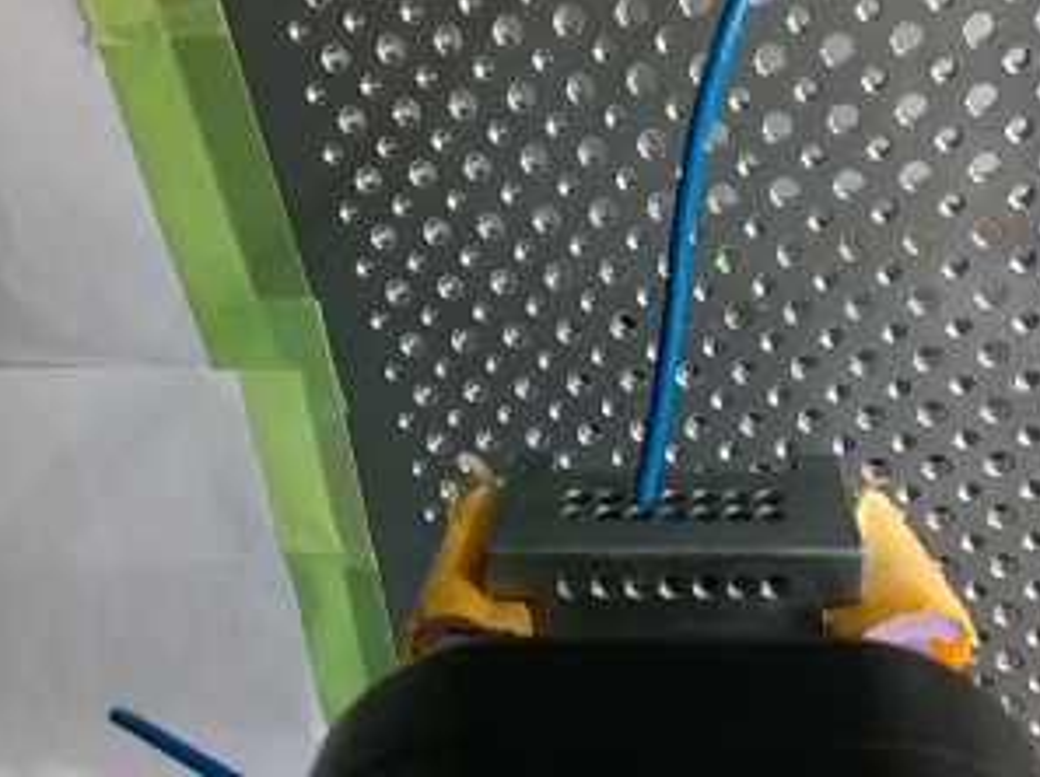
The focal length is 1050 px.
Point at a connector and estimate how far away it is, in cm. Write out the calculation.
Position in the image: (674, 523)
Edges: (488, 546), (859, 546)
Apparent size = 859 - 488 = 371 px
Physical size ≈ 4.0 cm
Distance from the camera = focal length * physical size / apparent size = 1050 * 4.0 / 371 = 11.3 cm
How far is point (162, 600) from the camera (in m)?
0.468
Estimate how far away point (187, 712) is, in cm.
49.4
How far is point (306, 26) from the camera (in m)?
0.343
